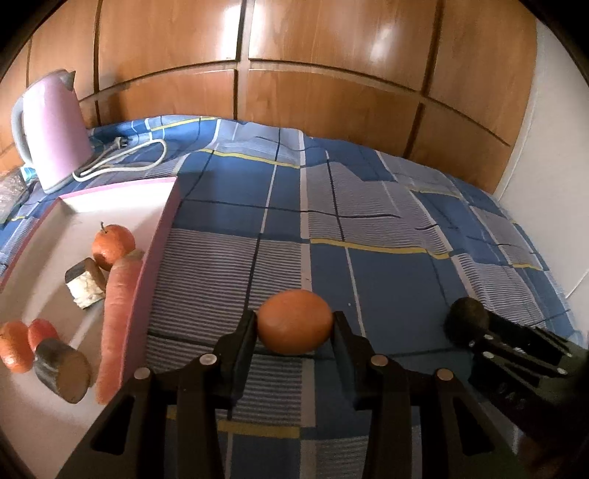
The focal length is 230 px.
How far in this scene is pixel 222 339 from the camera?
91mm

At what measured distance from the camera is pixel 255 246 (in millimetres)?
190

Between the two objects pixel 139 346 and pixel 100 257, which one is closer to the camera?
pixel 139 346

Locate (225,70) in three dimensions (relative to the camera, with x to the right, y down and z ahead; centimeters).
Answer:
(-13.0, -36.4, 31.4)

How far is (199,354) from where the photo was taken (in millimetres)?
116

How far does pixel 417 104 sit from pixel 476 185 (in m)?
0.318

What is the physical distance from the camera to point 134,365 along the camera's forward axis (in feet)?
0.286

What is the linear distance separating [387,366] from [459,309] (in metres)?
0.117

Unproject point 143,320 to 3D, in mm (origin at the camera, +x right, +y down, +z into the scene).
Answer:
(-90, 38, 111)

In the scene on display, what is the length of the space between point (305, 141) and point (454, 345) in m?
0.354

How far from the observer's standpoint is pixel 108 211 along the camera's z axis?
0.625 feet

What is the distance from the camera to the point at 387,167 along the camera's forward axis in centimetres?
36.2

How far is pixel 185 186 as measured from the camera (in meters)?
0.243

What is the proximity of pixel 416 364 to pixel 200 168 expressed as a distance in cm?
31.7

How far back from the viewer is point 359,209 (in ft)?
0.820

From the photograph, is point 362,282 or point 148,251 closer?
point 148,251

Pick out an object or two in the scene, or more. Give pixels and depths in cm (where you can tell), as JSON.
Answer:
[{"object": "carrot", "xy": [116, 324], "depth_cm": 9.4}, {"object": "orange fruit", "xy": [293, 321], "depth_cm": 10.1}, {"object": "white wall", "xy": [545, 203]}, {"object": "pink electric kettle", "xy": [50, 129]}, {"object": "pink-rimmed white tray", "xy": [158, 236], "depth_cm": 15.0}]

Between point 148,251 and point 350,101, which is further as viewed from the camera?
point 350,101
